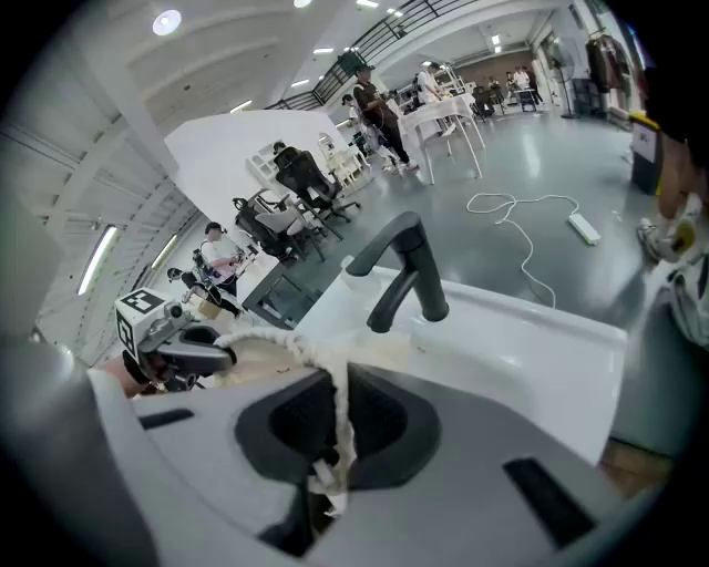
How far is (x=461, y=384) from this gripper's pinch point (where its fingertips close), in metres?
0.203

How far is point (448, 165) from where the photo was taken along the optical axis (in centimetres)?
160.2

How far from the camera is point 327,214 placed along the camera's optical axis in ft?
7.923

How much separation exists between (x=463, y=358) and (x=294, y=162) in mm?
2115

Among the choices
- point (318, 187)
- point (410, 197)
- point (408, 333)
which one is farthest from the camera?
point (318, 187)

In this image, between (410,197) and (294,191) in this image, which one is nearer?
(410,197)

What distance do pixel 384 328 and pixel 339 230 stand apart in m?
2.060

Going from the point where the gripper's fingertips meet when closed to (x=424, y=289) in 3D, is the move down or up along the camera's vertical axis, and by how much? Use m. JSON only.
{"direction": "up", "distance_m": 0.043}

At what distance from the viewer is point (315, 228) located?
97.74 inches

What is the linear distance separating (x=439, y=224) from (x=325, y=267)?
1104mm

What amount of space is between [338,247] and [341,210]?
1.066m

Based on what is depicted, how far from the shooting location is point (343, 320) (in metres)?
0.391

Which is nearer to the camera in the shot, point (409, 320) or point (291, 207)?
point (409, 320)

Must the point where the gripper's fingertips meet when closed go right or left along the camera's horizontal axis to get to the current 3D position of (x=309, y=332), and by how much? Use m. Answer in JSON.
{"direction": "left", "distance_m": 0.086}

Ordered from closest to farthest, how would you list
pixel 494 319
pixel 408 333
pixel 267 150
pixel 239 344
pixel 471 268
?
pixel 239 344 < pixel 494 319 < pixel 408 333 < pixel 471 268 < pixel 267 150

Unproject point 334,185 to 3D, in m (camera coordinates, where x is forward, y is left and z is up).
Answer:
(1.886, 0.129, 1.188)

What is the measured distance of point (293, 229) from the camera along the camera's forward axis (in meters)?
1.674

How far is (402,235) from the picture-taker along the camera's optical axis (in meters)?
0.161

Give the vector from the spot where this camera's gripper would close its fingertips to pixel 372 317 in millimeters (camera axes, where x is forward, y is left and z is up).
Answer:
(77, -39, 13)

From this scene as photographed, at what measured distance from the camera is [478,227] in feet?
2.831

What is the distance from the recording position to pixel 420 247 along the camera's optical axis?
0.563 ft

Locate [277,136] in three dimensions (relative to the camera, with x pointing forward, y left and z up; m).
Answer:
(2.933, 1.519, 3.304)

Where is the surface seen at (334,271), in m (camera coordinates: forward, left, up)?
(1.527, 0.097, 0.094)

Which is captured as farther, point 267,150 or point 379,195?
point 267,150

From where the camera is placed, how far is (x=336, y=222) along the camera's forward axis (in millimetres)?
2401

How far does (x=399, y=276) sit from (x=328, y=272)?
139.2 cm

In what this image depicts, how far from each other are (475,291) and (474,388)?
0.480 feet
